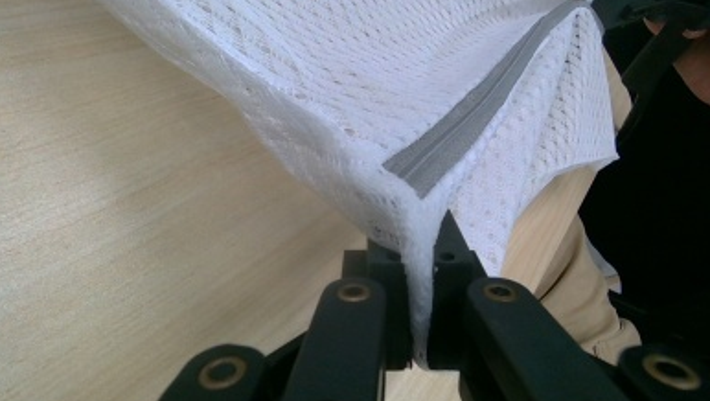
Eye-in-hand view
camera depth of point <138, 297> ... 4.5 in
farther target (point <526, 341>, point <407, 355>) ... point <407, 355>
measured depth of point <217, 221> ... 5.3 in
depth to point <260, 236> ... 5.6 in
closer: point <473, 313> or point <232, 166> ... point <473, 313>
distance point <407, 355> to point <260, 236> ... 3.0 in
